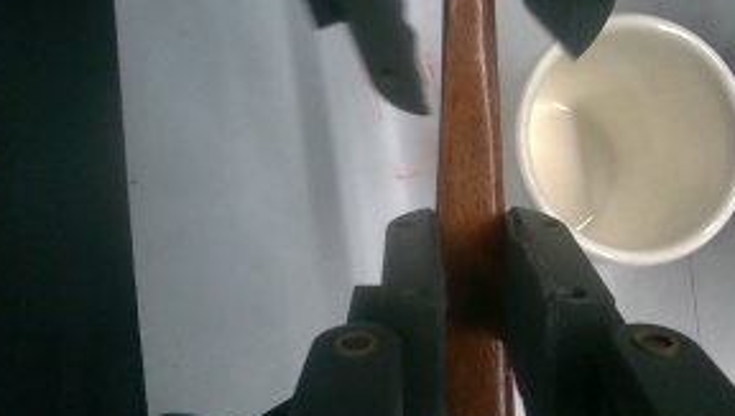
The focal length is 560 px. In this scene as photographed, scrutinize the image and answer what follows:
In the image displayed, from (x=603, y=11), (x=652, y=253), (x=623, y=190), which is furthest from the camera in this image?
(x=623, y=190)

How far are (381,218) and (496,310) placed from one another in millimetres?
112

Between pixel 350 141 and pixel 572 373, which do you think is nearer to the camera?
pixel 572 373

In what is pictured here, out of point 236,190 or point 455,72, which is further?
point 236,190

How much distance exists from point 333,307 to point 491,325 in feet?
0.375

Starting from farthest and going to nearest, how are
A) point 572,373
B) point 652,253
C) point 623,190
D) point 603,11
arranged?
point 623,190 > point 652,253 > point 603,11 > point 572,373

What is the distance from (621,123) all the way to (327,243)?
113mm

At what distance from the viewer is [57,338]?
0.198m

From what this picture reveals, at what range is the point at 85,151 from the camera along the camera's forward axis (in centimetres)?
20.0

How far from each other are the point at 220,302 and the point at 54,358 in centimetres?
5.8

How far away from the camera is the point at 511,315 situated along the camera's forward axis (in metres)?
0.087

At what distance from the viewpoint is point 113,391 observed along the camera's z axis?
0.197 meters

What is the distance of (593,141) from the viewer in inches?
7.83

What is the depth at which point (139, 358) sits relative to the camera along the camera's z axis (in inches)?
7.80

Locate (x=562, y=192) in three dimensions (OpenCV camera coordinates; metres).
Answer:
(0.072, -0.006, 0.199)

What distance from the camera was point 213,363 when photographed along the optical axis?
19.8 cm

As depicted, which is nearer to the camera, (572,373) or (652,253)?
(572,373)

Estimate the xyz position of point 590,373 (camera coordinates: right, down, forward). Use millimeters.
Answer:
(30, 22, 70)

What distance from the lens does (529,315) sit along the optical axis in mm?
78

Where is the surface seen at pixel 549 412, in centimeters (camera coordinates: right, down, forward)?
(2.5, 2.8, 7.2)

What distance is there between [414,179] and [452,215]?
0.112 meters

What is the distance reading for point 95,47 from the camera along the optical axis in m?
0.202

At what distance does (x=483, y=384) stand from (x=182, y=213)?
0.140 m
